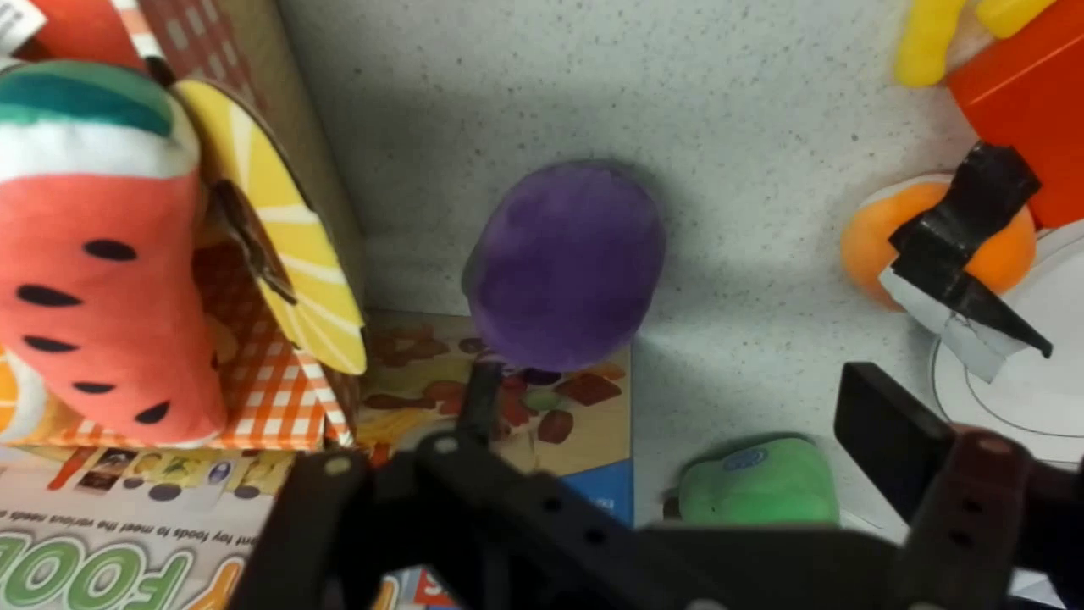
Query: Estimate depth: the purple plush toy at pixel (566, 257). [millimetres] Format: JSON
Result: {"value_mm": 206}
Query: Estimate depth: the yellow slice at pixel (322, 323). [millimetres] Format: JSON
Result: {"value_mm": 152}
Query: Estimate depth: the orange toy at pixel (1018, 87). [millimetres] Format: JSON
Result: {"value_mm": 183}
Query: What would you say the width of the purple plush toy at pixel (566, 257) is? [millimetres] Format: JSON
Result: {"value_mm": 64}
